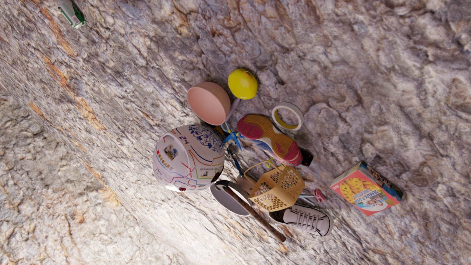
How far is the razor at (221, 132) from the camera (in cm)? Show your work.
Edge pixels: (204, 123), (235, 135)
True size across the view ≈ 11.8 cm
Size in pixels = √((235 − 204)² + (135 − 123)²) = 33 px
Focal length ≈ 340 px
Depth = focal length × true size / size in pixels = 340 × 11.8 / 33 = 121.6 cm
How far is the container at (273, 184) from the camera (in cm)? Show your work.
Edge pixels: (251, 182), (304, 182)
True size across the view ≈ 18.2 cm
Size in pixels = 304 − 251 = 53 px
Depth = focal length × true size / size in pixels = 340 × 18.2 / 53 = 116.8 cm
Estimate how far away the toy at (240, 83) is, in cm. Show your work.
Edge pixels: (242, 68), (242, 99)
True size across the view ≈ 8.8 cm
Size in pixels = 99 − 68 = 31 px
Depth = focal length × true size / size in pixels = 340 × 8.8 / 31 = 96.5 cm
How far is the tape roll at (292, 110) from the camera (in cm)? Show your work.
Edge pixels: (271, 116), (303, 116)
True size across the view ≈ 9.2 cm
Size in pixels = 303 − 271 = 32 px
Depth = focal length × true size / size in pixels = 340 × 9.2 / 32 = 97.7 cm
